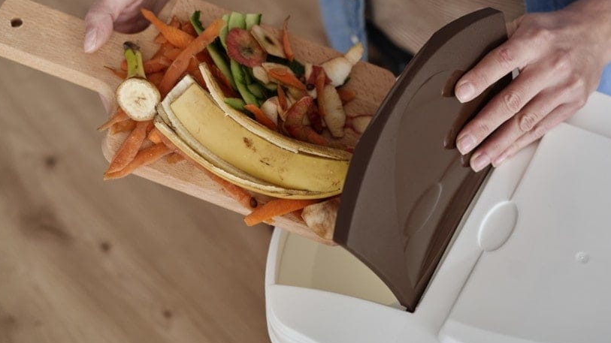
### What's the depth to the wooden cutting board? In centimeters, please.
around 93.6 cm

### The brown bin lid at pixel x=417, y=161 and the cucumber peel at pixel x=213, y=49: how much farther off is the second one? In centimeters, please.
around 17.0 cm

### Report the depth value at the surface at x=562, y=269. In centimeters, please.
around 76.4 cm

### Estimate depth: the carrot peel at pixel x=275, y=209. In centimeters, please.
around 85.7 cm

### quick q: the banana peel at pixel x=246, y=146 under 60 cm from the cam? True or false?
false

